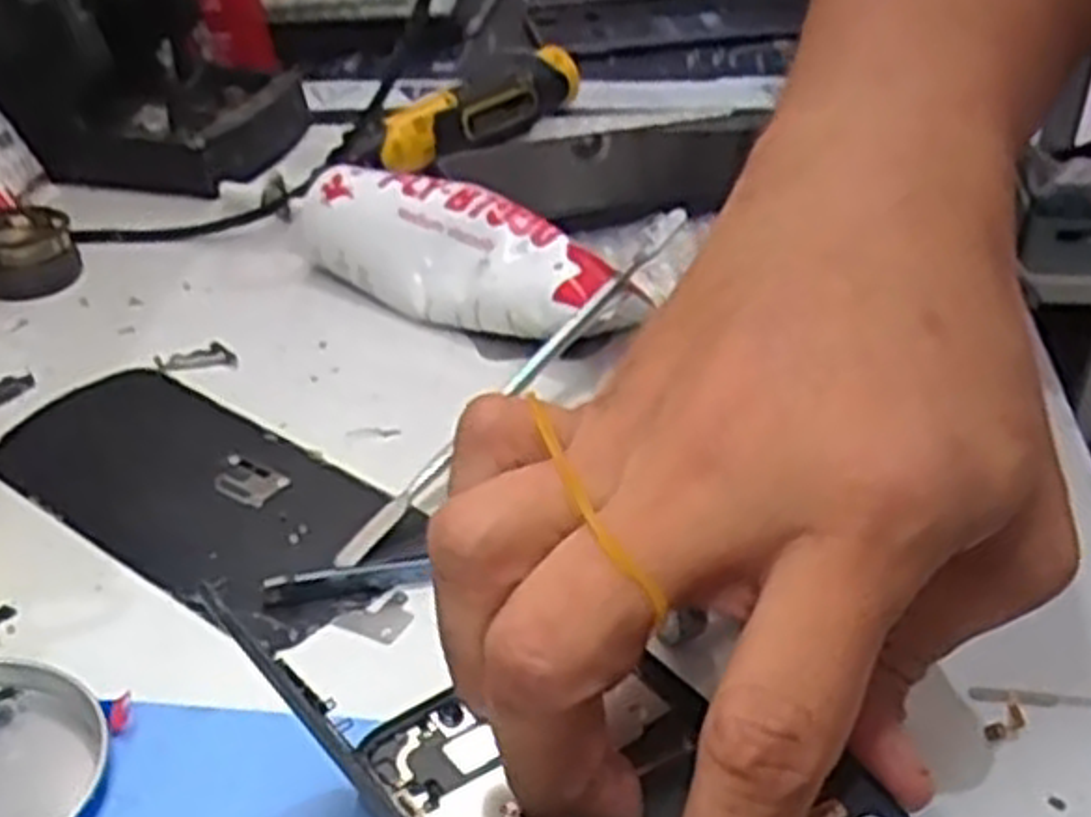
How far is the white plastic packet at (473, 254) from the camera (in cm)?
42.9
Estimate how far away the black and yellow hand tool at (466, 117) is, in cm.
54.2
